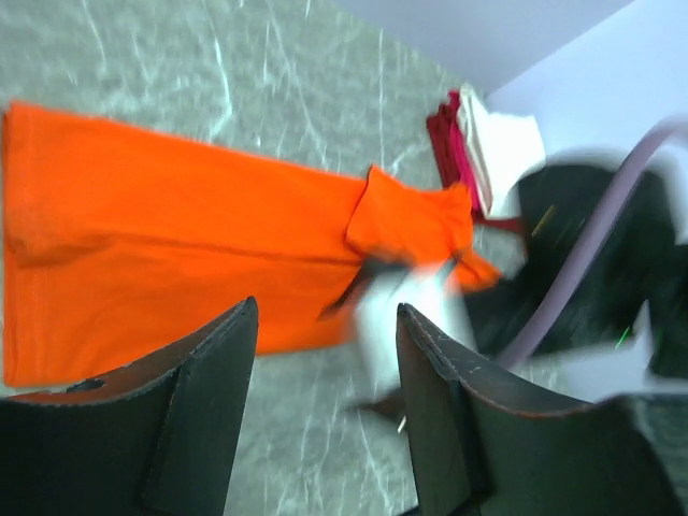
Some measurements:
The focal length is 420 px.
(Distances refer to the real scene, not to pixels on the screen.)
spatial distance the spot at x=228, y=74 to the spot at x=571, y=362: 76.9 cm.
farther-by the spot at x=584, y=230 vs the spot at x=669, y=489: 15.1 cm.
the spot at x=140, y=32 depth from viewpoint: 41.2 cm.
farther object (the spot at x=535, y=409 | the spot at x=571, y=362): The spot at x=571, y=362.
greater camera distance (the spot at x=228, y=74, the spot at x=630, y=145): The spot at x=630, y=145.
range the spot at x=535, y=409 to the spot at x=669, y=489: 3.1 cm.
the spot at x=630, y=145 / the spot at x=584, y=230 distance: 72.4 cm.
